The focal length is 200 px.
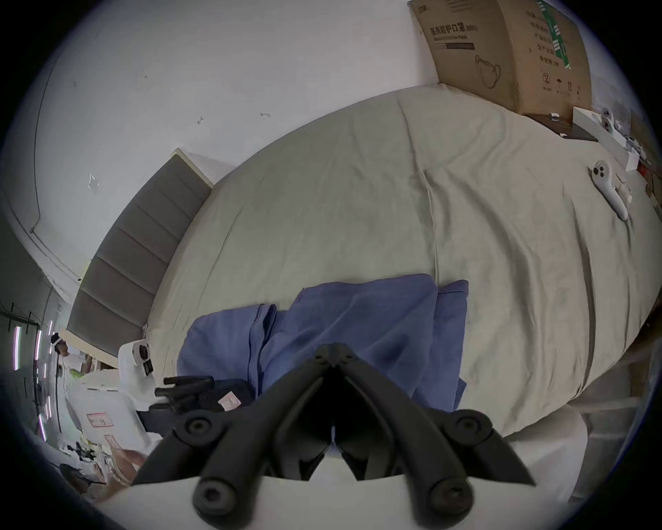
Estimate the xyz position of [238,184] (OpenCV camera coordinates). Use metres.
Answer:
(-0.391, -0.340, 0.723)

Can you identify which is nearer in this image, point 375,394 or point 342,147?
point 375,394

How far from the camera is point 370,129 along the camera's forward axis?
0.464 m

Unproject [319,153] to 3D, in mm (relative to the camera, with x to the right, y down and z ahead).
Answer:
(-32, -325, 507)

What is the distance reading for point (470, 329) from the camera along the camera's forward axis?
15.1cm

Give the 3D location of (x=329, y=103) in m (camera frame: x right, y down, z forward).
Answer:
(-0.010, -0.809, 0.764)

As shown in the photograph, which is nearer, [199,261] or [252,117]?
[199,261]

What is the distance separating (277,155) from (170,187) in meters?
0.662

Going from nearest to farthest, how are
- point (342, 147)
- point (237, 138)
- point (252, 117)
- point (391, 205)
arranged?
point (391, 205) → point (342, 147) → point (252, 117) → point (237, 138)

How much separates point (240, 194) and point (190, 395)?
65.9 cm

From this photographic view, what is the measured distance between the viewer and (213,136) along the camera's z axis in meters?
0.838

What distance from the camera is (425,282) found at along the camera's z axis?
190 mm

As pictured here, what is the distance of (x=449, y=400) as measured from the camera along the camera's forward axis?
11.8 cm

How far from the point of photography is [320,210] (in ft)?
1.134

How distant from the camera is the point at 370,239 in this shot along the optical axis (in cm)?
26.1

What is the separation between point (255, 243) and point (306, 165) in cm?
27.0

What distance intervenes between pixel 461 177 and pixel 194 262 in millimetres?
700

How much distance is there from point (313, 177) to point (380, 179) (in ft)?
0.585

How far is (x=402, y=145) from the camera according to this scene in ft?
1.160

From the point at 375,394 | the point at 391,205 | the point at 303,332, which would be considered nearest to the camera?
the point at 375,394

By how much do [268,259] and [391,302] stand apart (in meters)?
0.230

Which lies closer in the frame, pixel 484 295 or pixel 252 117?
pixel 484 295

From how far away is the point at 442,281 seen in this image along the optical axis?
0.188 meters
